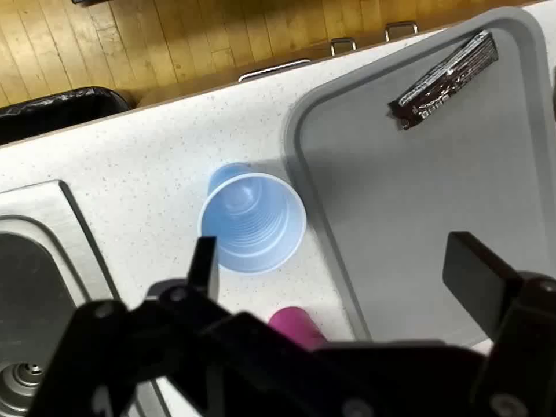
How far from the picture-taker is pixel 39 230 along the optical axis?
43.0cm

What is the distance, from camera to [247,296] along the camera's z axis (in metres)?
0.51

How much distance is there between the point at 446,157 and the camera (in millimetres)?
509

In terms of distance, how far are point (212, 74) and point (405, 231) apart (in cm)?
89.7

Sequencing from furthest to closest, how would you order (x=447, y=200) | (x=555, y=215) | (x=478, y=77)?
(x=555, y=215) > (x=447, y=200) > (x=478, y=77)

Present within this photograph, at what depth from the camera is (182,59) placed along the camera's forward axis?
1.20m

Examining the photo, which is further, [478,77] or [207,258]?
[478,77]

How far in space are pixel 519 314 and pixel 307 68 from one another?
37.9 centimetres

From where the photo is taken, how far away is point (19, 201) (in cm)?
41.4

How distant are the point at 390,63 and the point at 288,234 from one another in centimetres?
20.9

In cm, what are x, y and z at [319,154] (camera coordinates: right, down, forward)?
(4.6, -5.9, 47.1)

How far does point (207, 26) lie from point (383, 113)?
88.6cm

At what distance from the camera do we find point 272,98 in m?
0.44

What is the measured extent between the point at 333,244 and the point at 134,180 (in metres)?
0.24

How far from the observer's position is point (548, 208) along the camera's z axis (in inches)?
22.33

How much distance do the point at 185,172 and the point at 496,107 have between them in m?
0.36

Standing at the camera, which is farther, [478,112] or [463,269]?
[478,112]

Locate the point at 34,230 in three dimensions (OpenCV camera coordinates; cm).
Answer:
(-25.6, 2.3, 43.0)

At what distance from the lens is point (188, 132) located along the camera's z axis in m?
0.43

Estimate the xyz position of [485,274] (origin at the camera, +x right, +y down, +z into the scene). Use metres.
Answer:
(0.064, 0.020, 0.135)

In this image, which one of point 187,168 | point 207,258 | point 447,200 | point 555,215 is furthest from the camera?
point 555,215

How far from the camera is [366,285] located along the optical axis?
54.6 cm

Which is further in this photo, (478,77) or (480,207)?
(480,207)
